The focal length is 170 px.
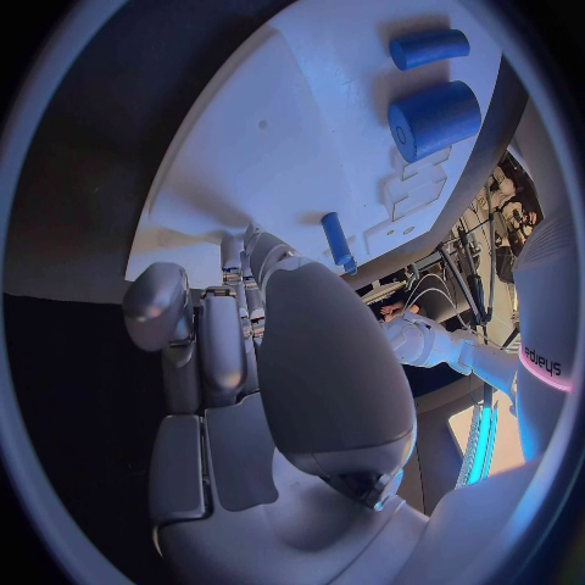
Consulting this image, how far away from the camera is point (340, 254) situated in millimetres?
133

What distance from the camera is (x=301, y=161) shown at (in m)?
0.10

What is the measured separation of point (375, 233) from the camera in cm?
21.5

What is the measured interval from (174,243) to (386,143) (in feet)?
0.63

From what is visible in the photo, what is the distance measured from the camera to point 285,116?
2.56 inches

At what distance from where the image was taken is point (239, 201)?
104 millimetres

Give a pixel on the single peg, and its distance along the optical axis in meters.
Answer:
[336,240], 0.135 meters

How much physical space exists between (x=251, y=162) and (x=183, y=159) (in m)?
0.04

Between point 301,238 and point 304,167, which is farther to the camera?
point 301,238

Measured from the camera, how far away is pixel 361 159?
0.342ft

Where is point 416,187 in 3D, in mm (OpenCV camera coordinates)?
(126, -82, 119)

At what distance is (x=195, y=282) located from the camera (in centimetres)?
20.7

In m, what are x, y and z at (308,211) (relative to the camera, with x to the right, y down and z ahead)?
(0.019, -0.058, 0.142)

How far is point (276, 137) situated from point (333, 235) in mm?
83

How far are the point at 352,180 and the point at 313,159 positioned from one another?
48 mm

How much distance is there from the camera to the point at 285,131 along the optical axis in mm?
73

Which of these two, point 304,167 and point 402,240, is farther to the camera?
point 402,240
